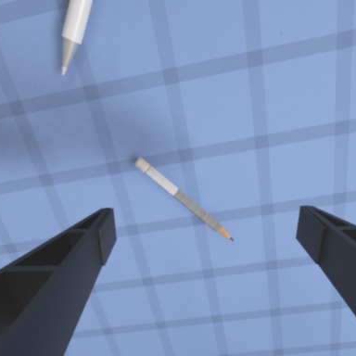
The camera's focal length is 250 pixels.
the pencil located at (180, 197) distance to camera - 18.7 cm.
the point at (216, 193) distance to camera - 19.3 cm.
the point at (187, 64) distance to camera - 16.2 cm.
the point at (239, 82) distance to camera - 16.4 cm.
the point at (4, 294) distance to camera - 7.5 cm.
